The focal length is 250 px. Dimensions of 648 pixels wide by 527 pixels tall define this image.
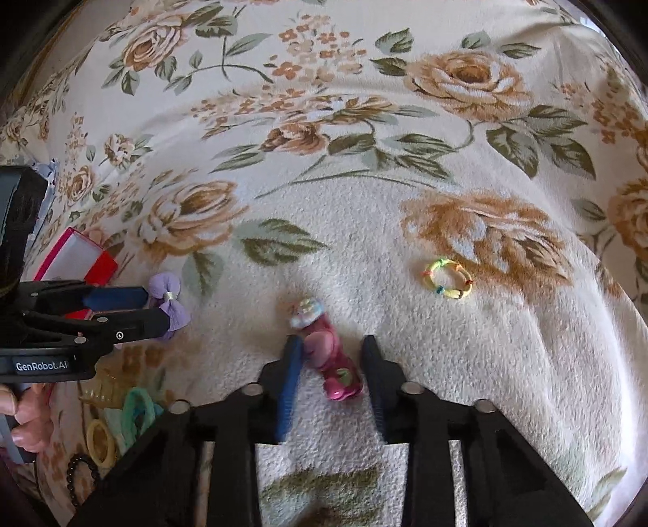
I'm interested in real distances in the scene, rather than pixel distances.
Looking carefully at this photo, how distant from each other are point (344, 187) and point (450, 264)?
0.362 feet

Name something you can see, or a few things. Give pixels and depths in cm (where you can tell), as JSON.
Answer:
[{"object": "yellow-green hair band", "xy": [448, 279]}, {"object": "pink hair clip", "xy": [331, 361], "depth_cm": 11.4}]

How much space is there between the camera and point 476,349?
4.43 inches

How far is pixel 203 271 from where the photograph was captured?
0.167 metres

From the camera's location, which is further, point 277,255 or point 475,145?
point 475,145

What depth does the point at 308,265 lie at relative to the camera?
158 millimetres

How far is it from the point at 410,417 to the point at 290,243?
13.4 centimetres

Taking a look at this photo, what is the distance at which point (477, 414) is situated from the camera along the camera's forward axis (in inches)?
2.38

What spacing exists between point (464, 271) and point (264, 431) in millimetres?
141

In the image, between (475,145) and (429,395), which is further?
(475,145)

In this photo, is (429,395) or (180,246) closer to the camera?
(429,395)

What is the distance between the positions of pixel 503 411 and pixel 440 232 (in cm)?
12.5

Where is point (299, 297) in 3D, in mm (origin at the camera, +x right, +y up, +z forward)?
(-17, -11, 144)

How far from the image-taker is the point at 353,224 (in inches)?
6.92

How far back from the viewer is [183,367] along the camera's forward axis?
128mm

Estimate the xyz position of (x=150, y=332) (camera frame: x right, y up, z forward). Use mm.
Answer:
(-108, -33, 121)

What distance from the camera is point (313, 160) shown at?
237 mm

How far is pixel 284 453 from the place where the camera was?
0.096 meters
